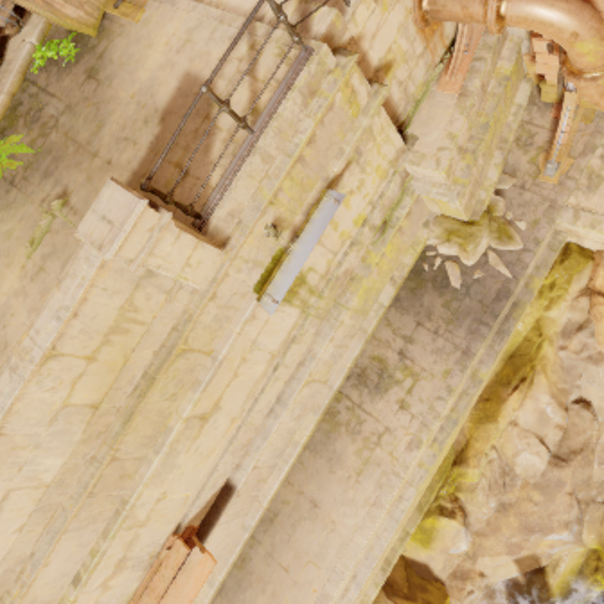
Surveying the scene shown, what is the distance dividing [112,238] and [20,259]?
2927mm

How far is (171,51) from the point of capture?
689cm

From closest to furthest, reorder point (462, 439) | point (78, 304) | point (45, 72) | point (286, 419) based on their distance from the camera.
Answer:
point (78, 304), point (45, 72), point (286, 419), point (462, 439)

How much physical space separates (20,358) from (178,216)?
2157 mm

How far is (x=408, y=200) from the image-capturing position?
8738mm

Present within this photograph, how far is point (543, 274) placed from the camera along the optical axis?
368 inches

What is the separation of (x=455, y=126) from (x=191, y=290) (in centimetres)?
456

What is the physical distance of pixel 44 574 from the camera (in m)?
6.75

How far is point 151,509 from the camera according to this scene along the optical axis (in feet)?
25.9

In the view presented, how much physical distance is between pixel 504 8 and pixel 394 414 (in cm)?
607

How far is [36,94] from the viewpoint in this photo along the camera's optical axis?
7.84 m

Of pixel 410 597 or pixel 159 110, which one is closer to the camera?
pixel 159 110

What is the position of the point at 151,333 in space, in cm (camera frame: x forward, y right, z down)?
(621, -162, 30)

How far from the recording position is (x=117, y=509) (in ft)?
23.6

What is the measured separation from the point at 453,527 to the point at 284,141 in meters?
7.43

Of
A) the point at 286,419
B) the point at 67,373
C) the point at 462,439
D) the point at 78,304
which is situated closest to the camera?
the point at 78,304

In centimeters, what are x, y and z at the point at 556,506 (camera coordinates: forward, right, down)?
(1001, 408, 319)

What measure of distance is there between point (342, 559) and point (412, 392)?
2706 mm

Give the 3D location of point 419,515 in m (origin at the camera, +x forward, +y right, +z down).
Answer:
(10.36, 1.95, 3.48)

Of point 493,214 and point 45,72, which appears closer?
point 45,72

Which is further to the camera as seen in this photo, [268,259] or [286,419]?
[286,419]

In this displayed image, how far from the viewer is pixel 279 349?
8418 millimetres

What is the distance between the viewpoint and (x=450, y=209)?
9.10 m
